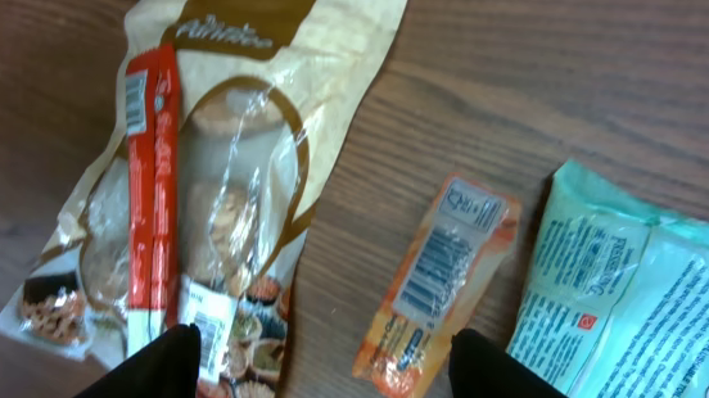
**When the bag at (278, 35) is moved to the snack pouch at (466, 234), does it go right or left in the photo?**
Right.

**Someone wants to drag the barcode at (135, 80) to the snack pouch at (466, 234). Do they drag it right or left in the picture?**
Right.

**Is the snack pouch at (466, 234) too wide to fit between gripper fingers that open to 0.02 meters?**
Yep.

